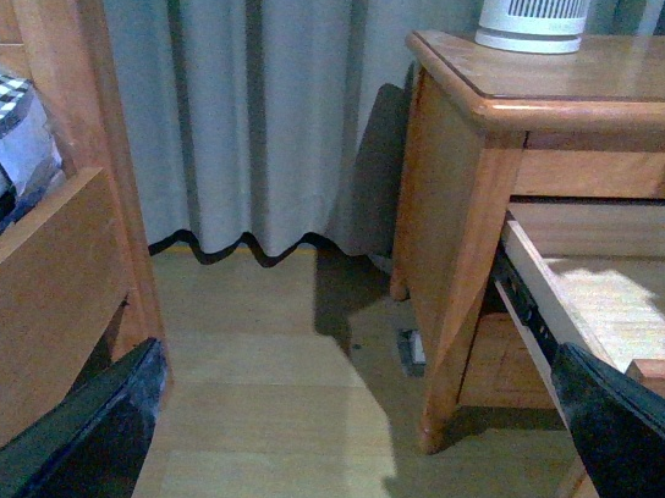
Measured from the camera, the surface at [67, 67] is 43.7 centimetres away.
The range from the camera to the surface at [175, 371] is 76.6 centimetres.
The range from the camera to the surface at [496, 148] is 43.1 centimetres.
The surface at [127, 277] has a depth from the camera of 56.3 centimetres.
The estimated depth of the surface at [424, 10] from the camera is 79.5 centimetres.
